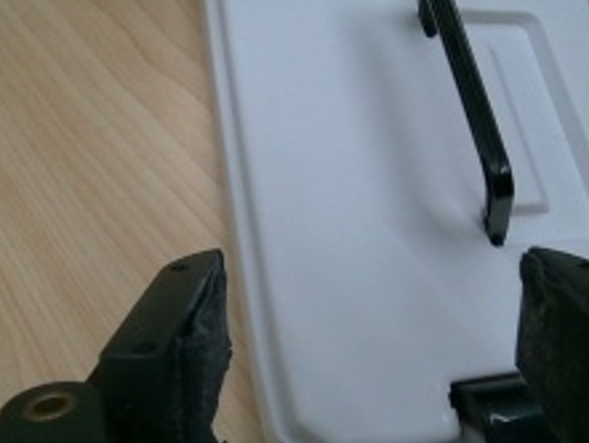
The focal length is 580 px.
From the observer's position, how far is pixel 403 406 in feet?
0.566

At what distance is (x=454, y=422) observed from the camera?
173mm

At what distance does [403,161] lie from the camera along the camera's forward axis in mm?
213

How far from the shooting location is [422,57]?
0.238 meters

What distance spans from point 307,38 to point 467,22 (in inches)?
3.03

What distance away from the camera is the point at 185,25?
0.845 ft

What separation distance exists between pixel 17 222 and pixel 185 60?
0.095 metres

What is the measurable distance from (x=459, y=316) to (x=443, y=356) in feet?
0.051

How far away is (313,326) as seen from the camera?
0.588 ft

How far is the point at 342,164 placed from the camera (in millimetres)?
209

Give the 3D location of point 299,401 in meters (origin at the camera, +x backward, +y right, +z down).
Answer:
(-0.169, 0.002, 0.053)

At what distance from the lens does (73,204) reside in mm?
214

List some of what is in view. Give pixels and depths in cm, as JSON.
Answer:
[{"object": "lid", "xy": [361, 198], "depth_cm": 20.3}, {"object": "black latch", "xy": [486, 404], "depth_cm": 16.7}]

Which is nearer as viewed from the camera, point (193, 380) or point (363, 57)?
point (193, 380)

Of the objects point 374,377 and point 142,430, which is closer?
point 142,430

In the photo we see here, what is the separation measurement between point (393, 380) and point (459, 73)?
10.4 cm

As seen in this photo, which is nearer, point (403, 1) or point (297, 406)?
point (297, 406)

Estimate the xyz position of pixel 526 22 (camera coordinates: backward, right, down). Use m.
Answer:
(-0.262, 0.106, -0.090)
